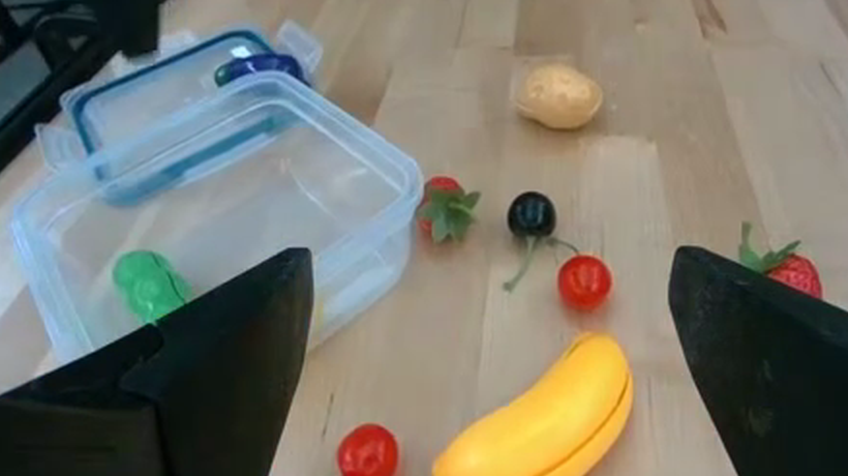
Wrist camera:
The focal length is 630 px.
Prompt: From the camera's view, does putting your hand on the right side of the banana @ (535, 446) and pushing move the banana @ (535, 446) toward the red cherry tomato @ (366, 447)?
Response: Yes

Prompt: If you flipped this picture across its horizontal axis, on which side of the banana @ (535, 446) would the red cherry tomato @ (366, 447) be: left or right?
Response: Left

